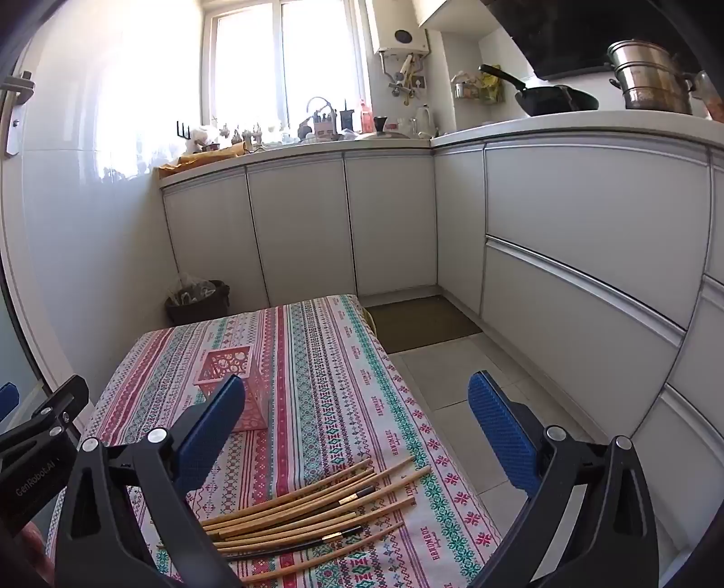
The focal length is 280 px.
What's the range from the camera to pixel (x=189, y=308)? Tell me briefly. The z-distance from the camera to pixel (x=189, y=308) is 88 cm.
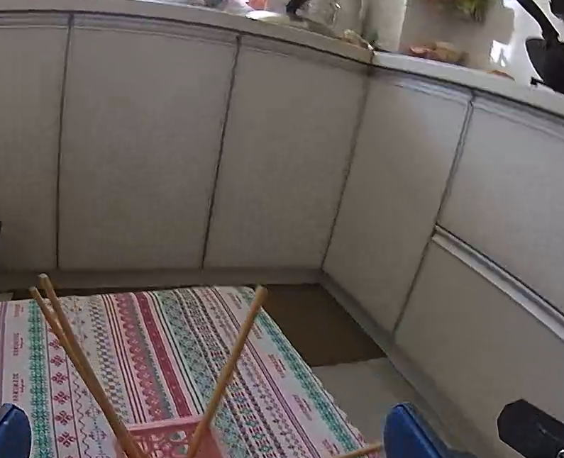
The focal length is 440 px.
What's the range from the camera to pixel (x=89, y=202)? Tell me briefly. The z-distance from the camera to pixel (x=89, y=202) is 100 cm.
